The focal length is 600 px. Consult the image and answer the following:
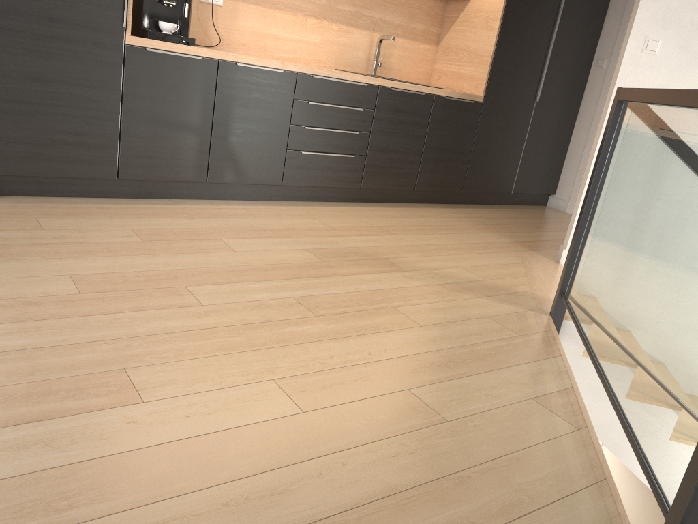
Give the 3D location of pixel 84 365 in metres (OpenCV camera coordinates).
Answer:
(-0.73, 0.29, 1.67)

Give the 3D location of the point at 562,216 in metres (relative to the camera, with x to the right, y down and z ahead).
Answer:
(1.82, -0.39, 5.14)

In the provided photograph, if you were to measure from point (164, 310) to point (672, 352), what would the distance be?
155cm

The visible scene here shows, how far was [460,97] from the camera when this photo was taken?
4.40 metres

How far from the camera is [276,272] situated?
263 cm

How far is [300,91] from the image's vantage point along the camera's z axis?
3.66 m

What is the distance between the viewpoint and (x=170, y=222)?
3.06 m

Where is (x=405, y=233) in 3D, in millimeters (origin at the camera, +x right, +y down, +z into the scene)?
(341, -171, 3662)

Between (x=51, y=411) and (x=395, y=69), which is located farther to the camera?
(x=395, y=69)

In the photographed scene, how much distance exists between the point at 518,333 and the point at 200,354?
129 centimetres

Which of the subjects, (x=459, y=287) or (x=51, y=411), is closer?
(x=51, y=411)

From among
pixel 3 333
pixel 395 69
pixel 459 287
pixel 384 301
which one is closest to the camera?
pixel 3 333

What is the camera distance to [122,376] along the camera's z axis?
165cm

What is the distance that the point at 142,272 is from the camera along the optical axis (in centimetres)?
237

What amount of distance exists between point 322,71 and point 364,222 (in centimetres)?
96

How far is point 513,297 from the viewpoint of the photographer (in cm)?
287

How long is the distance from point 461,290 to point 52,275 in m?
1.73

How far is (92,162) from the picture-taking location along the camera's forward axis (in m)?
3.12

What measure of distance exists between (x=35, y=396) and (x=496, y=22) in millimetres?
4000

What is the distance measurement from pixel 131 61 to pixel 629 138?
7.73 feet

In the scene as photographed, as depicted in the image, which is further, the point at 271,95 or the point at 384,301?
the point at 271,95

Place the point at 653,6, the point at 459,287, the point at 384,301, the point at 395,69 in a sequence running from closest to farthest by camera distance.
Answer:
the point at 384,301 → the point at 459,287 → the point at 653,6 → the point at 395,69

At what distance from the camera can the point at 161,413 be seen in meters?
1.52
